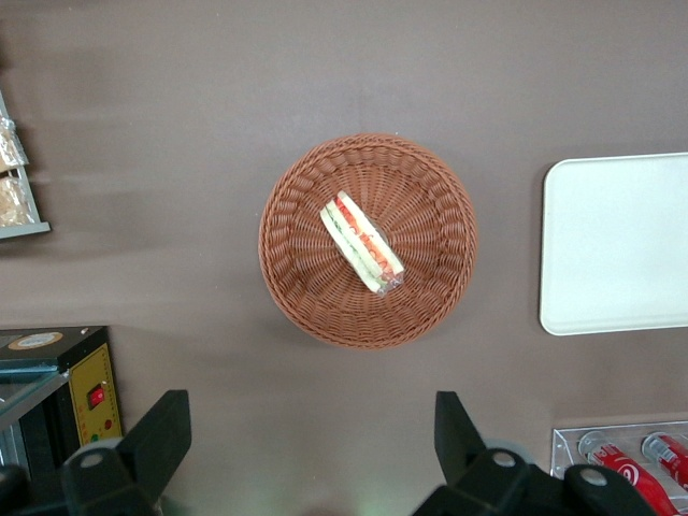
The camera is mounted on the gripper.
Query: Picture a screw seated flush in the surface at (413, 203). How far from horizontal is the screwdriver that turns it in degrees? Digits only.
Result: 90
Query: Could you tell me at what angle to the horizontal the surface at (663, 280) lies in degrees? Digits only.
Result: 0
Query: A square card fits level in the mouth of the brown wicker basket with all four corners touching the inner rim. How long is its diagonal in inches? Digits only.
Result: 10.7
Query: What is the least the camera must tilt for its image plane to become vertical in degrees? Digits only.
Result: 79
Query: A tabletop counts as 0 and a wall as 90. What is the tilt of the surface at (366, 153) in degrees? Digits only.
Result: 65
